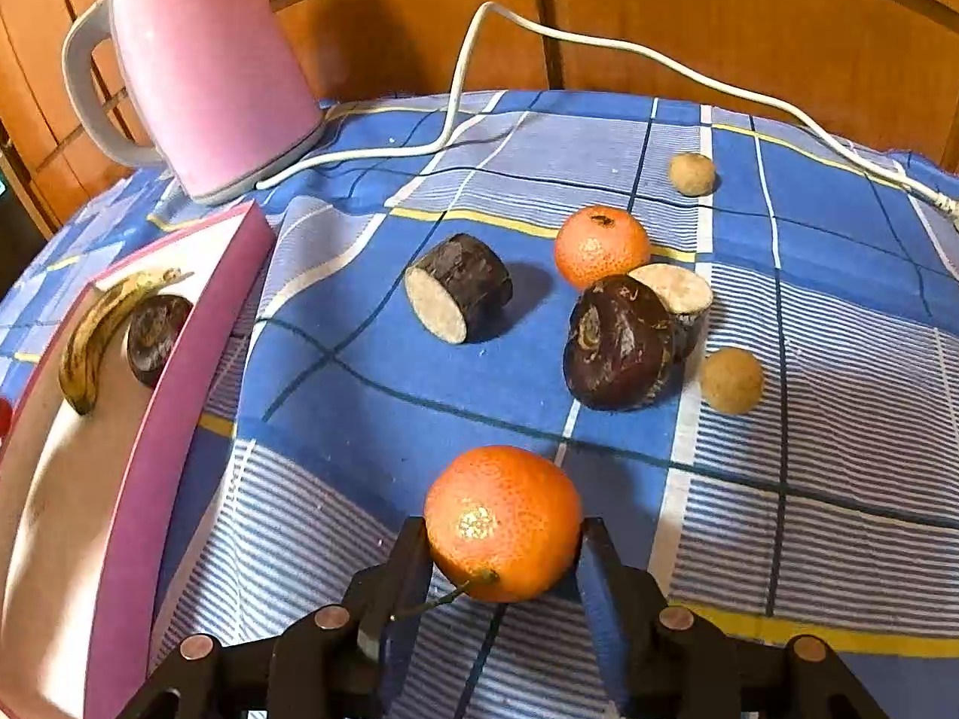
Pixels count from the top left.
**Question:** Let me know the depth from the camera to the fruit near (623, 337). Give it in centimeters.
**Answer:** 13.2 cm

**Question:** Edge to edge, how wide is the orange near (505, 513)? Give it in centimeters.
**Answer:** 3.7 cm

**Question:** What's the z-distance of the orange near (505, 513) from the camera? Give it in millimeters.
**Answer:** 102 mm

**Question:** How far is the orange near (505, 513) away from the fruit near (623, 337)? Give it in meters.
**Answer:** 0.064 m

